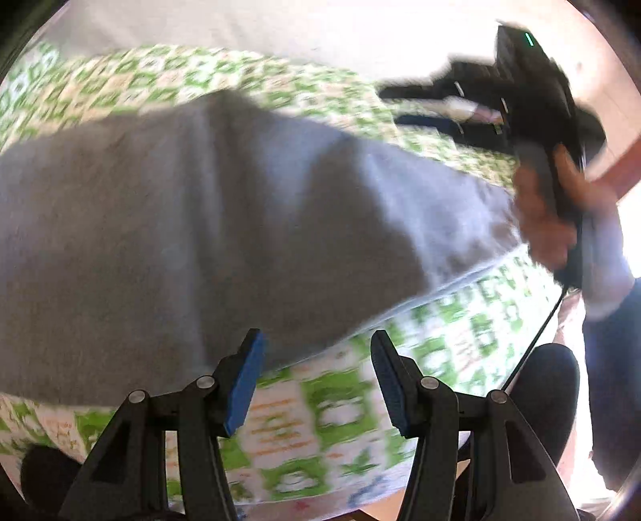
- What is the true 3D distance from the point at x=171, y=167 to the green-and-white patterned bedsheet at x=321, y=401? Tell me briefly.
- Roughly 16.8 centimetres in a straight line.
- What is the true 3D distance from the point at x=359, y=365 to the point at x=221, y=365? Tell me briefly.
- Roughly 8.8 centimetres in a straight line.
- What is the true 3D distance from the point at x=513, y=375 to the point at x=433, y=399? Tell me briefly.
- Roughly 22.8 centimetres in a straight line.
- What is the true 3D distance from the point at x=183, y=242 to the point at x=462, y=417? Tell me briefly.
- Roughly 15.1 centimetres in a straight line.
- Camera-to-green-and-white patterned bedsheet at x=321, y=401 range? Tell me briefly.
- 13.0 centimetres from the camera.
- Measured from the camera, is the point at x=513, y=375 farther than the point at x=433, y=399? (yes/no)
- Yes
